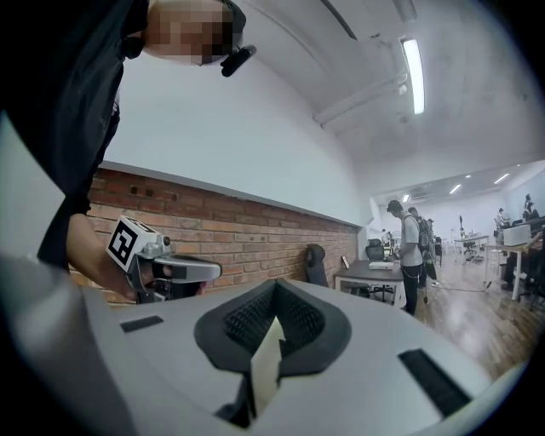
How far is pixel (362, 279) from me, looking through this camera? (in centimetres) No need to be exact. Digits only. -> 116
How far is pixel (329, 261) from me, looking through this camera? (in centimetres) No need to be exact. Digits only. -> 141
How far is pixel (295, 272) from me, looking through this camera? (in centimetres) No need to be exact. Digits only. -> 100
